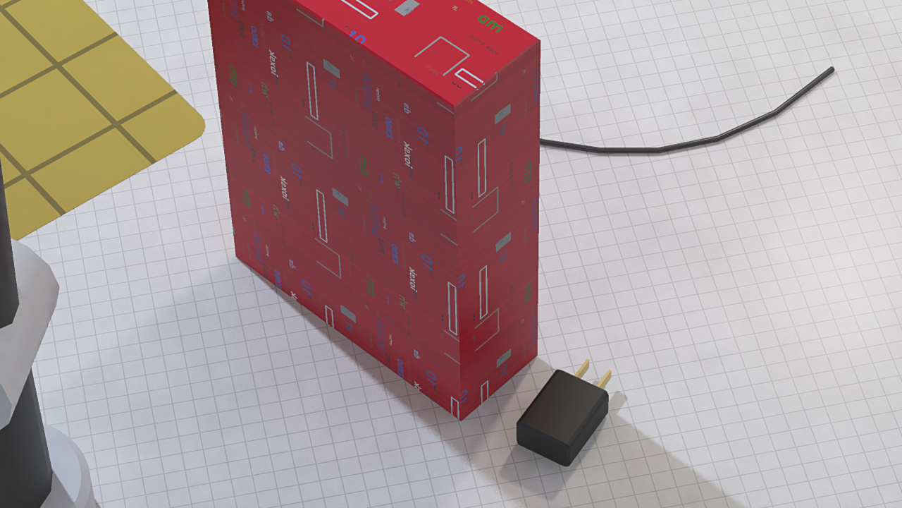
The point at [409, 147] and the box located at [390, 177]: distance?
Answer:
0.1 ft
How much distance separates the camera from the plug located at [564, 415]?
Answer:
4.6 ft
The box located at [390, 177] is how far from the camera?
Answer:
4.4 ft
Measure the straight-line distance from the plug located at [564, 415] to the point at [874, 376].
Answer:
0.5 ft
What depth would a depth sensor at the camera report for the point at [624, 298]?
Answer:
4.9 ft
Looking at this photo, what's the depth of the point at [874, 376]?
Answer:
4.7 ft
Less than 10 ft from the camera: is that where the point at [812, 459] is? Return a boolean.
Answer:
true
